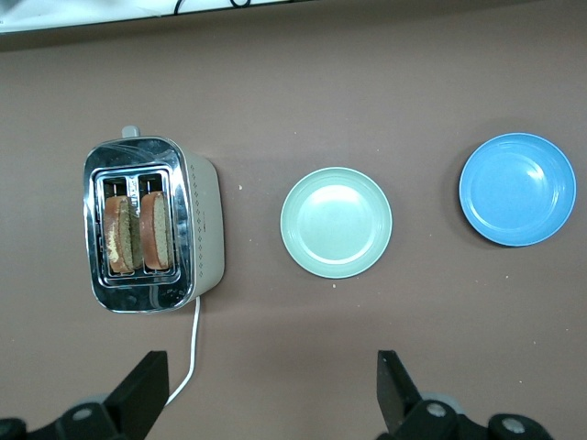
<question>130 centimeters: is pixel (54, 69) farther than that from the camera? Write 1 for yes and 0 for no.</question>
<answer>0</answer>
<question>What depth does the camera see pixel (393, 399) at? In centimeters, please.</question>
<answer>About 12.3 centimeters.</answer>
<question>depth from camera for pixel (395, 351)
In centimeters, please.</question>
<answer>The camera is 65.3 centimeters from pixel (395, 351).</answer>
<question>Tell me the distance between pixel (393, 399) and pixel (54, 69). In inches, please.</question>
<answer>Somewhere around 33.2 inches.</answer>
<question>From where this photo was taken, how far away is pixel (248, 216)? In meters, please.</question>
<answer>Around 0.668 meters.</answer>
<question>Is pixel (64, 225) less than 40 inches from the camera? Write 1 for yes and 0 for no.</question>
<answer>1</answer>
